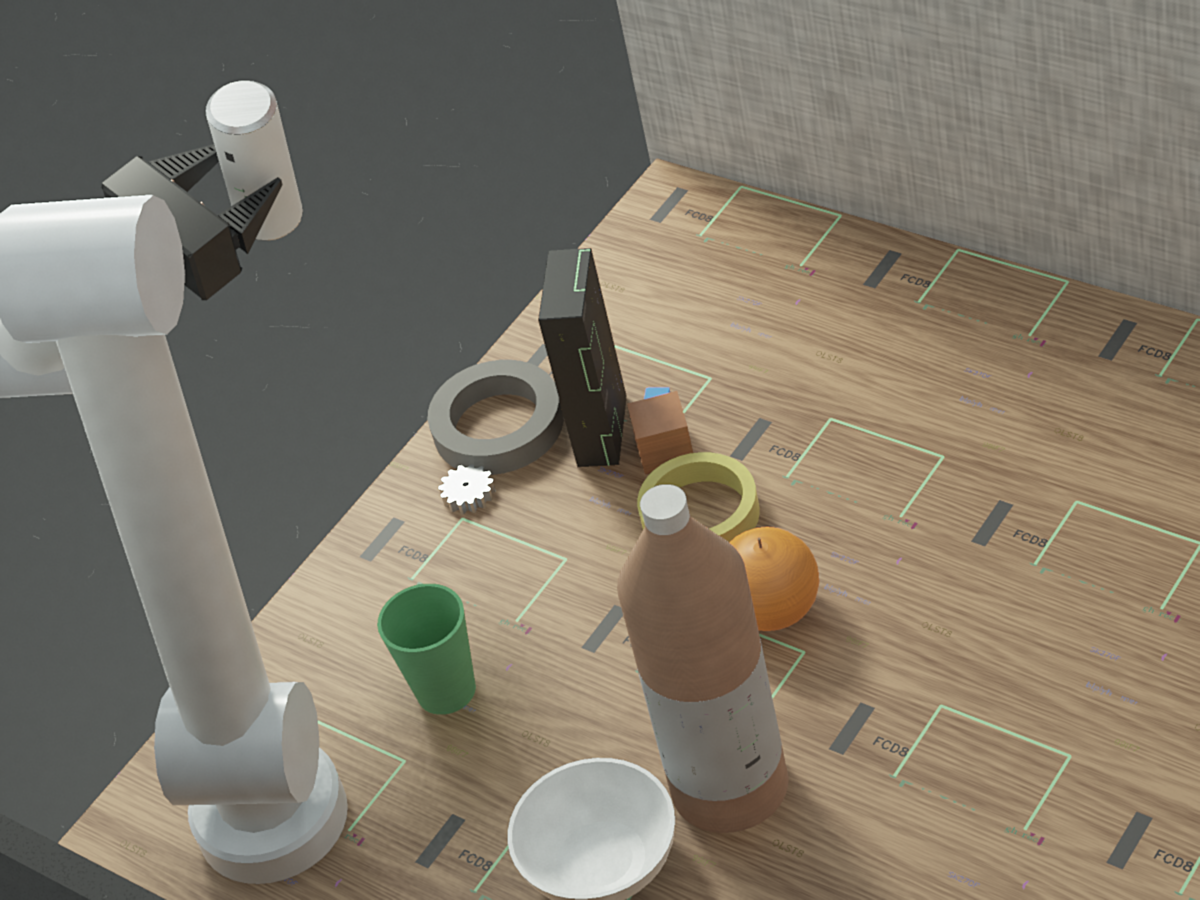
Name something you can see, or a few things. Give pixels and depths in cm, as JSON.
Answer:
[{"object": "cube", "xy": [659, 429], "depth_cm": 209.6}, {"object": "box", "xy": [583, 357], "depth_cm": 204.7}]

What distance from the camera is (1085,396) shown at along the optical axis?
6.880 feet

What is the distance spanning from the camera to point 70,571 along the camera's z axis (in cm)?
334.1

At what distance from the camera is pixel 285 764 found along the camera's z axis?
5.987 feet

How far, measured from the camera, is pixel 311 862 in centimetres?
189.9

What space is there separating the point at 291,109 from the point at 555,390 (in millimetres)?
1883

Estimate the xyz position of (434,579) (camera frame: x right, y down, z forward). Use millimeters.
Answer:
(-135, 105, 2084)

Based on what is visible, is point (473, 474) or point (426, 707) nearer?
point (426, 707)

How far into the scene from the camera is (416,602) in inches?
77.46

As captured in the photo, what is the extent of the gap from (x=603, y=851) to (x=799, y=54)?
73.4 centimetres

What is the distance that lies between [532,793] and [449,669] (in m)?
0.13

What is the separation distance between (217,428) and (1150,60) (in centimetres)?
179.5

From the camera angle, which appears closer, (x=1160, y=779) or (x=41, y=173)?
(x=1160, y=779)

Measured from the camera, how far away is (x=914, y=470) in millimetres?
2074

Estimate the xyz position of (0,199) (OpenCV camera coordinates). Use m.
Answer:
(-0.917, -0.383, 3.919)

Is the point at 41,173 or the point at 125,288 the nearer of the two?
the point at 125,288

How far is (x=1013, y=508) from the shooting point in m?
2.03

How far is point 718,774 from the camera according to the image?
1810 mm
